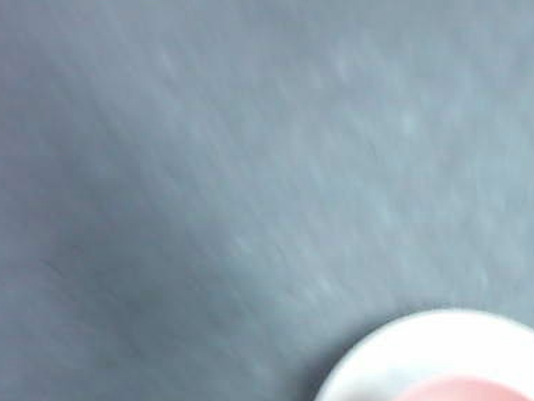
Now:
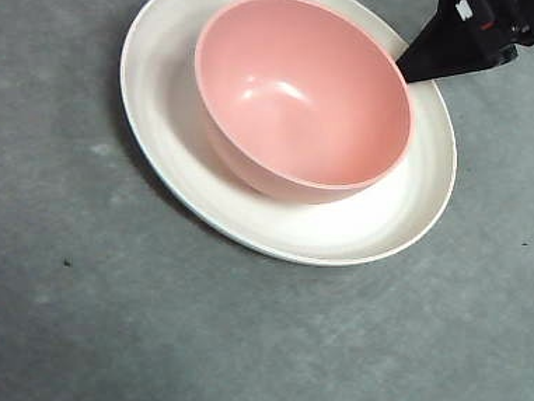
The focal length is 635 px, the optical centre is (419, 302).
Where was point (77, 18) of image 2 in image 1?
[273, 371]
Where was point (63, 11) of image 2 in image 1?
[261, 365]
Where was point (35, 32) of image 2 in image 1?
[234, 393]
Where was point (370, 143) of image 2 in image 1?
out of view
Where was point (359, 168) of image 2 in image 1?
out of view
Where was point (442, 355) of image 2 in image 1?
out of view
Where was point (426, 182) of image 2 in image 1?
out of view
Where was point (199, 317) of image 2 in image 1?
out of view
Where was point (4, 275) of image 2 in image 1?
out of view
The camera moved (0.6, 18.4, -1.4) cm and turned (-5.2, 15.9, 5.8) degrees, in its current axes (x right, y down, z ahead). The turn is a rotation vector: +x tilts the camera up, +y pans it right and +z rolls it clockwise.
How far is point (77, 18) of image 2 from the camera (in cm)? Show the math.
Match in image 1: (273, 371)
Lens distortion: small
Without the rotation = (273, 371) rotated by (5.2, -15.9, -5.8) degrees = (77, 343)
Parallax in y = 343 − 18 = 325 px
Pixels from centre = 343 − 302 = 41 px
Depth = (focal length × move down − pixels from centre × move ahead) ÷ parallax = (635 × 18.4 − 41 × (-1.4)) ÷ 325 = (11684 − (-57.4)) ÷ 325 = 11741.4 ÷ 325 = 36.1 cm
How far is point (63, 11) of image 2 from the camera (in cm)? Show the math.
Match in image 1: (261, 365)
Lens distortion: small
Without the rotation = (261, 365) rotated by (5.2, -15.9, -5.8) degrees = (62, 338)
Parallax in y = 338 − 11 = 327 px
Pixels from centre = 338 − 302 = 36 px
Depth = (focal length × move down − pixels from centre × move ahead) ÷ parallax = (635 × 18.4 − 36 × (-1.4)) ÷ 327 = (11684 − (-50.4)) ÷ 327 = 11734.4 ÷ 327 = 35.9 cm
